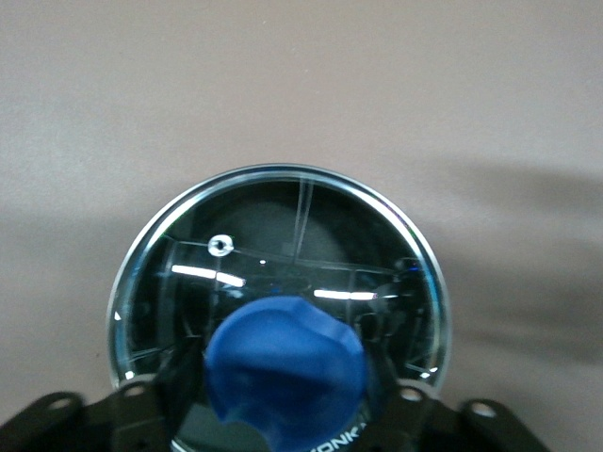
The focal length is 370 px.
<question>Which sits in front relative to the camera, the spot at (145, 247) or the spot at (542, 198)?</question>
<answer>The spot at (145, 247)</answer>
<question>How far back from the lens is the spot at (402, 298)?</question>
<answer>About 199mm</answer>
<question>how far away is the spot at (89, 129) from the camera in this shot</question>
<answer>About 257mm</answer>
<question>Please report the distance between the lens and the spot at (262, 399).</question>
<answer>About 132mm</answer>
